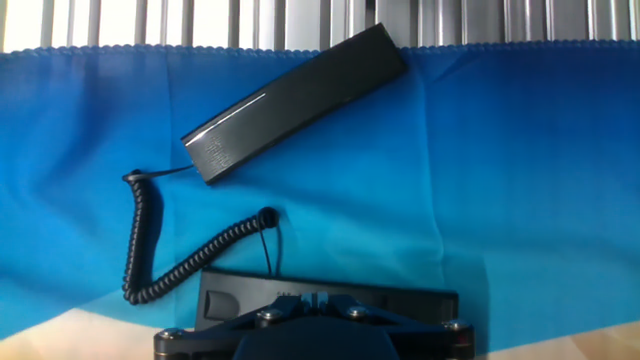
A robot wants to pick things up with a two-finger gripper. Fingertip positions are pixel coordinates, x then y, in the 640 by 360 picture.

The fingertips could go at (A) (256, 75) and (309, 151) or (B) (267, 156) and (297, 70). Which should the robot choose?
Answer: A

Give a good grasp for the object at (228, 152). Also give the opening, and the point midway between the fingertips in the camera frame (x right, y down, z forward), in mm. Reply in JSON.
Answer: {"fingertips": [[274, 71], [315, 140]], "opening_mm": 68, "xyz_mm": [-24, -59, 378]}

